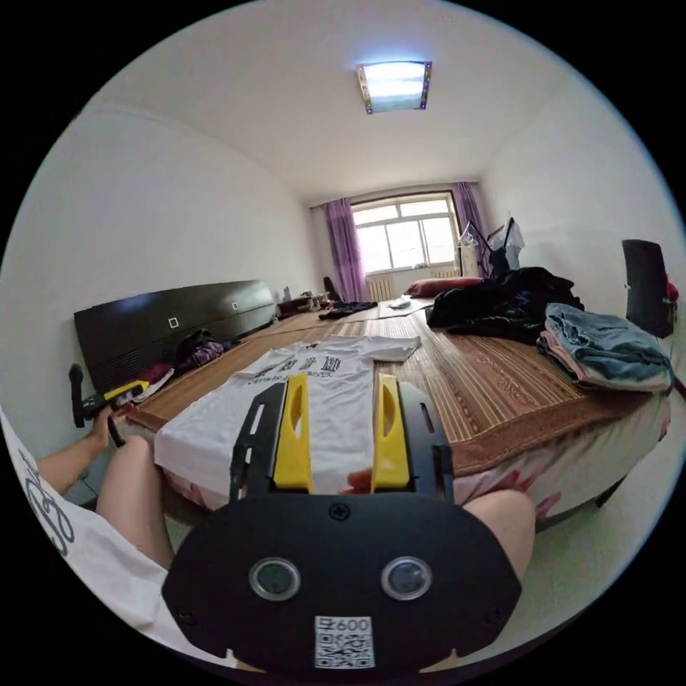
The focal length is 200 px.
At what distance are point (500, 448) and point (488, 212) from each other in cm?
579.6

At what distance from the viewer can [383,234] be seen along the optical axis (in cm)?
485.5

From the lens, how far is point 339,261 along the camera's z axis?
5.06 meters

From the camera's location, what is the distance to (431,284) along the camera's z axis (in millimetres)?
1736

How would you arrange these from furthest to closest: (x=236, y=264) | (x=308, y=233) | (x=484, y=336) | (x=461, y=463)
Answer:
(x=308, y=233), (x=236, y=264), (x=484, y=336), (x=461, y=463)

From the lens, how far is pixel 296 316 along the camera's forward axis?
2.67 m

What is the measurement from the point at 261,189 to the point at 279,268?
5.263ft

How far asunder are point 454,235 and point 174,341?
6.11m

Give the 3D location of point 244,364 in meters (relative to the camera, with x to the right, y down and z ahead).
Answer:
(-0.512, 0.060, 1.014)

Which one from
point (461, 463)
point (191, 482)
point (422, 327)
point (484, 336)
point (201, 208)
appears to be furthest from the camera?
point (201, 208)

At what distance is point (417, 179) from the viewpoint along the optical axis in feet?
11.79

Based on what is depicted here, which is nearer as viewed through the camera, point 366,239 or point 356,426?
point 356,426

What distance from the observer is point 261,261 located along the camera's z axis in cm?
283.3

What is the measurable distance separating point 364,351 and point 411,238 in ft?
17.25

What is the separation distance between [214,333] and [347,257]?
421.1 cm

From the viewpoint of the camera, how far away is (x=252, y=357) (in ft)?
3.61

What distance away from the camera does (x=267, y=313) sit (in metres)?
2.70

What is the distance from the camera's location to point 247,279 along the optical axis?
99.13 inches

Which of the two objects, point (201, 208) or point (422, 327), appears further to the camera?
point (201, 208)

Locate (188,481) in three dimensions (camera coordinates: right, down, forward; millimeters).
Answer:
(-356, 301, 334)

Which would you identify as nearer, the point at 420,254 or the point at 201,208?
the point at 201,208

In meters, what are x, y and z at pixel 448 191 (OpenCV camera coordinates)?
(2.794, -4.159, 3.760)

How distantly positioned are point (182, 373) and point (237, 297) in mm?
1355
